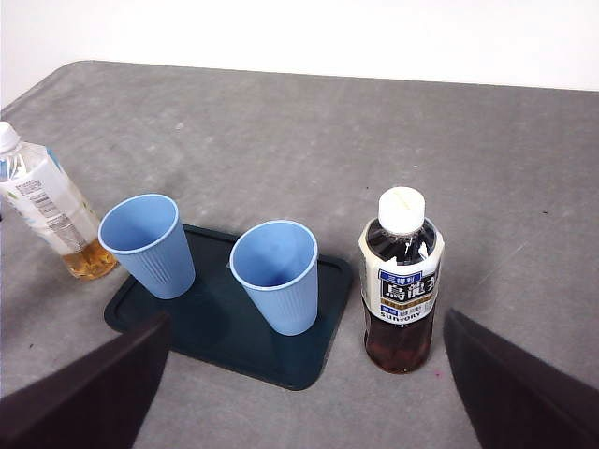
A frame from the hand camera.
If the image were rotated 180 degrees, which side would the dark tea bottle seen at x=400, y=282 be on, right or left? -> Left
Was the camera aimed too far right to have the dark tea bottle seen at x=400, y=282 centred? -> No
